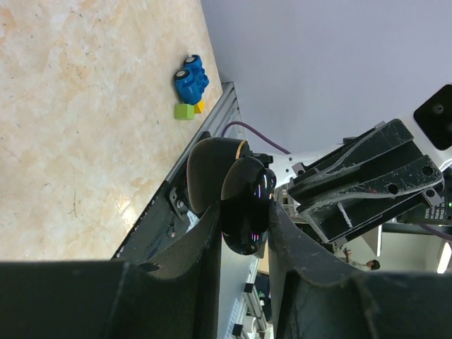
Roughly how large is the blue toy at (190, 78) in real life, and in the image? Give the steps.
Physical size ~ 7.8 cm
Endpoints: (184, 62), (199, 102)
Size in pixels = sqrt((199 - 184)**2 + (102 - 62)**2) = 43 px
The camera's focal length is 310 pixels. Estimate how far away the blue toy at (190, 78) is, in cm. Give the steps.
Distance = focal length * physical size / size in pixels = 310 * 7.8 / 43 = 56.2 cm
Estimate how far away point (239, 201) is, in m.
0.130
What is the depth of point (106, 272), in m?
0.033
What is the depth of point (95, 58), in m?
0.366
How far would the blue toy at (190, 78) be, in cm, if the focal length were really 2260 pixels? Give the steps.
Distance = focal length * physical size / size in pixels = 2260 * 7.8 / 43 = 410.0 cm
